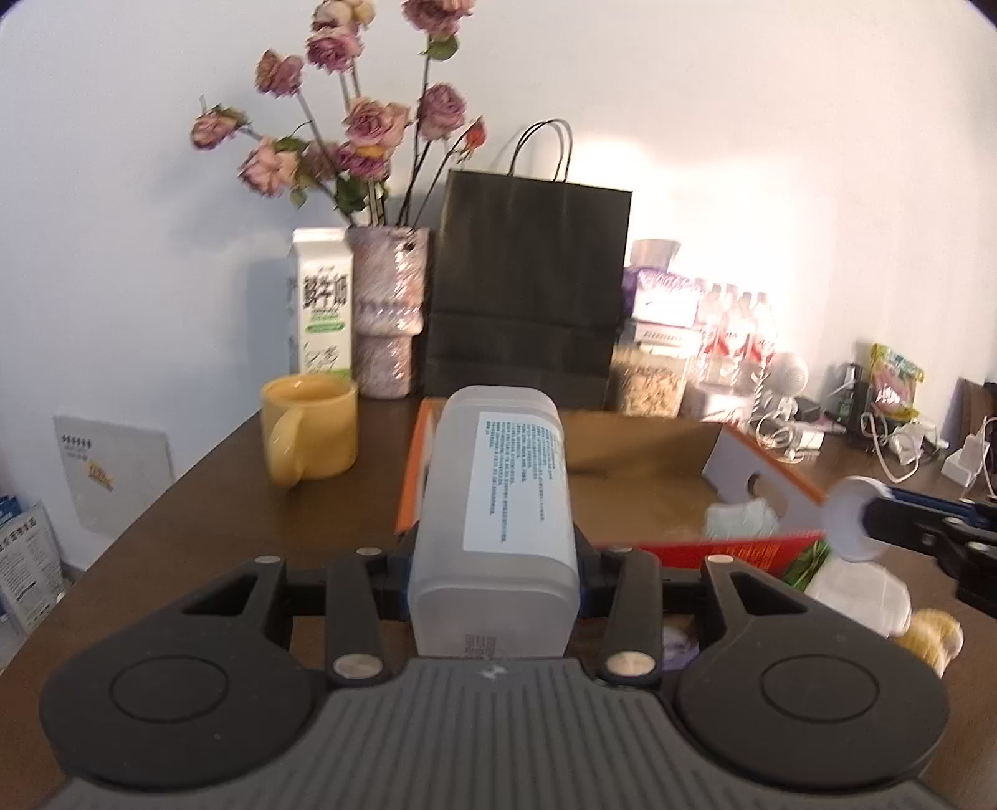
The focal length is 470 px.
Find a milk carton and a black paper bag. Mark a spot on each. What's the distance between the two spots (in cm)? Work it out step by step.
Milk carton: at (323, 285), depth ≈ 53.5 cm
Black paper bag: at (528, 276), depth ≈ 59.6 cm
Gap across the image ≈ 25.7 cm
Depth gap = 59.6 - 53.5 = 6.1 cm
Straight-line distance = sqrt(gap across the image^2 + depth gap^2) = sqrt(25.7^2 + 6.1^2) = 26.4 cm
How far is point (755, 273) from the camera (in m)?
0.692
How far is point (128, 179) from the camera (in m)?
0.606
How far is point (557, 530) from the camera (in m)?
0.103
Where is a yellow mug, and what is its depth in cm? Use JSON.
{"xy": [310, 412], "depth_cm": 38.5}
